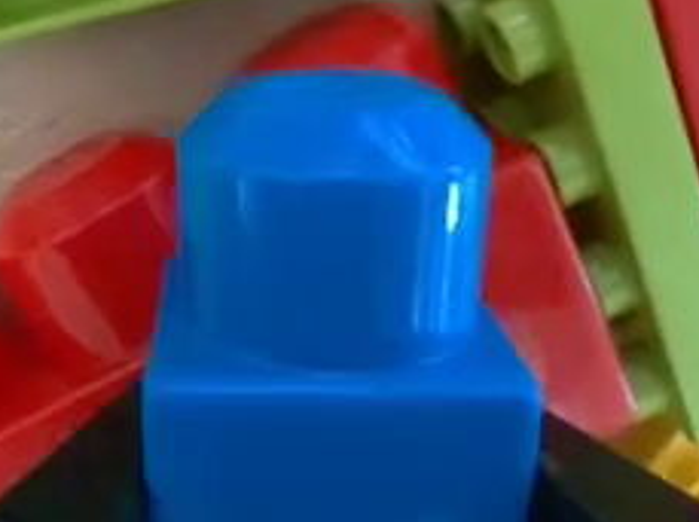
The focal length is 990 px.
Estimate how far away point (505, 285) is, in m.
0.113
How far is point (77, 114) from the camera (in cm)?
13.0
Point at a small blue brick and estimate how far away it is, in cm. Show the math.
Pixel: (340, 401)
Edge pixels: (144, 422), (538, 422)
Apparent size = 538 - 144 = 394 px
Physical size ≈ 3.1 cm
Depth = focal length × physical size / apparent size = 990 × 3.1 / 394 = 7.8 cm
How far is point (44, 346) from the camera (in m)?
0.118
